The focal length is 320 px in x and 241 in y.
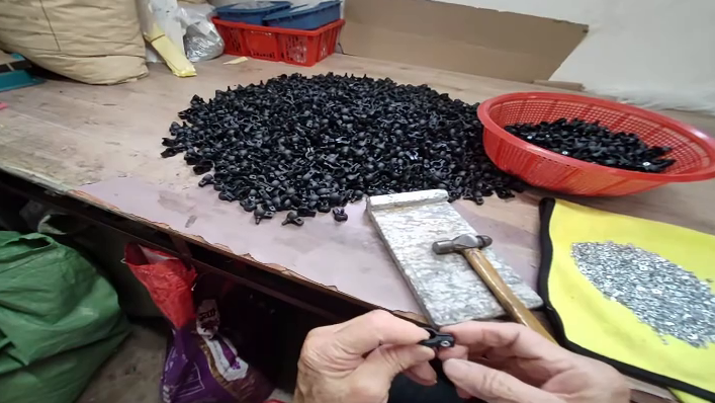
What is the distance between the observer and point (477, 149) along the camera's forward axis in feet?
1.847

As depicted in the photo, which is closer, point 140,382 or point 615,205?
point 615,205

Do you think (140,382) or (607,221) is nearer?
(607,221)

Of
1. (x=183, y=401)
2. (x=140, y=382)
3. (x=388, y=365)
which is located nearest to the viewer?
(x=388, y=365)

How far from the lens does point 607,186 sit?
0.442 metres

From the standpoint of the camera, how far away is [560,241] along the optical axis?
0.419 m

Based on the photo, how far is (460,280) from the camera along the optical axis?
0.335 metres

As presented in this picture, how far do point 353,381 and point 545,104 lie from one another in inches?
25.77

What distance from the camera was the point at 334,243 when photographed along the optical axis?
37.2 cm

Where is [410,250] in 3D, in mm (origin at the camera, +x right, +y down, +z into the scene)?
(57, 72, 360)

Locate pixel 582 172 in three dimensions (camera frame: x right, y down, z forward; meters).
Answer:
(0.264, -0.044, 0.426)

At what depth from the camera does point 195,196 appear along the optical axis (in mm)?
408

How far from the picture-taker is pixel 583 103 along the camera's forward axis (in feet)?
2.038

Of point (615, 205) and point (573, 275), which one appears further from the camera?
point (615, 205)

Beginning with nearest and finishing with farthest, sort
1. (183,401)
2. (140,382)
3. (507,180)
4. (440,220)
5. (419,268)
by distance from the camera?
(419,268), (440,220), (507,180), (183,401), (140,382)

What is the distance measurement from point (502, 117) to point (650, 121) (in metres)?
0.212

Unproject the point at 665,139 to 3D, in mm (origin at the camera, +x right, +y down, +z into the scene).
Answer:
(458, -120, 562)

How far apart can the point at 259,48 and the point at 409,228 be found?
85.5cm

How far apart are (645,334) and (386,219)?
27.3 centimetres

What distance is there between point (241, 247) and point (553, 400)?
29.8 centimetres

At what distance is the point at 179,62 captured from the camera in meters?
0.763

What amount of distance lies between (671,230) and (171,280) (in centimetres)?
70.2

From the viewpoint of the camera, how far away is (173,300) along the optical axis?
47.2cm
